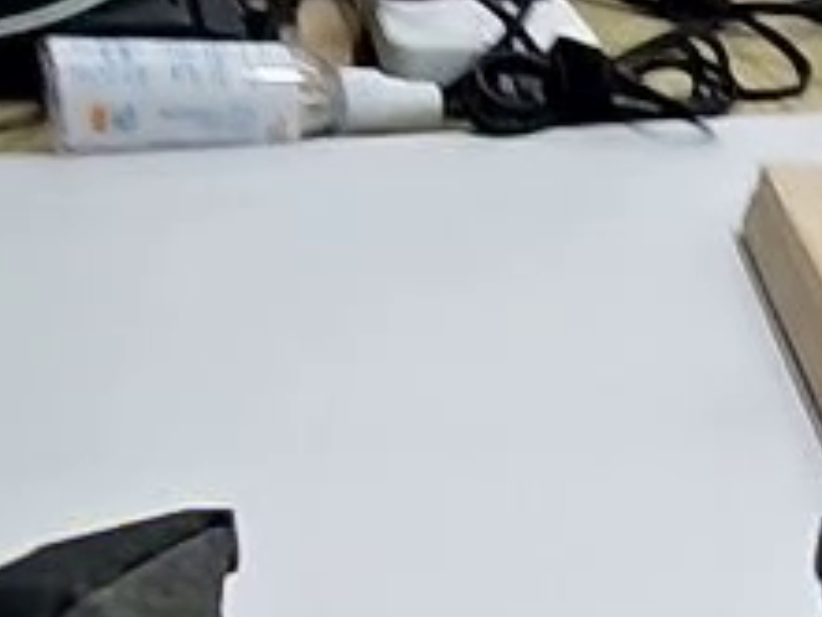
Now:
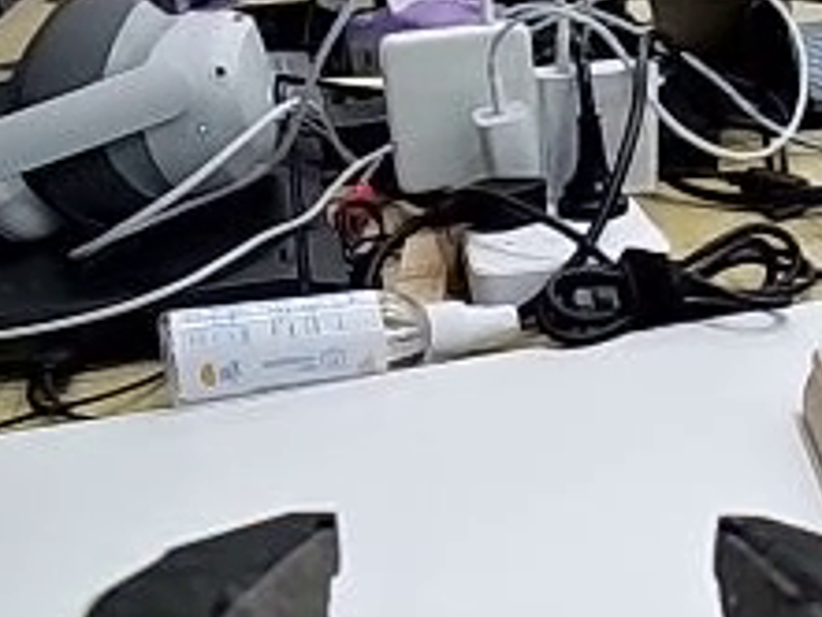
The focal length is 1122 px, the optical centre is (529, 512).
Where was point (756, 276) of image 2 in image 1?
[684, 86]
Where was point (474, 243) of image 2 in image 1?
[385, 9]
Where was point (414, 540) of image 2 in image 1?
[344, 324]
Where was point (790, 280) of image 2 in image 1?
[714, 95]
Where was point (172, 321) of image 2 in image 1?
[55, 50]
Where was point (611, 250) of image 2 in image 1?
[540, 37]
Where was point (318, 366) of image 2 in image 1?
[221, 123]
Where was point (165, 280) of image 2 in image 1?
[28, 6]
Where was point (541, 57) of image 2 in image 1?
out of view
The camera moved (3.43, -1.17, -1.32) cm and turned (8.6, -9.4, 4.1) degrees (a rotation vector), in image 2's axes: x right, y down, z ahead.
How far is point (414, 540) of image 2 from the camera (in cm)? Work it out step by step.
Match in image 1: (344, 324)
Lens distortion: small
Without the rotation = (344, 324) rotated by (-8.6, 9.4, -4.1) degrees = (524, 503)
Shift in x = 524 − 414 = 110 px
Pixels from centre = 524 − 529 = -5 px
Depth = (focal length × move right − pixels from centre × move ahead) / shift = (1122 × 3.43 − (-5) × (-1.32)) / 110 = (3848.46 − 6.6) / 110 = 3841.86 / 110 = 34.9 cm
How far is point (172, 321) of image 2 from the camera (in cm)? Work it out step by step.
Match in image 1: (55, 50)
Lens distortion: small
Without the rotation = (55, 50) rotated by (-8.6, 9.4, -4.1) degrees = (253, 281)
Shift in x = 253 − 172 = 81 px
Pixels from centre = 253 − 529 = -276 px
Depth = (focal length × move right − pixels from centre × move ahead) / shift = (1122 × 3.43 − (-276) × (-1.32)) / 81 = (3848.46 − 364.32) / 81 = 3484.14 / 81 = 43.0 cm
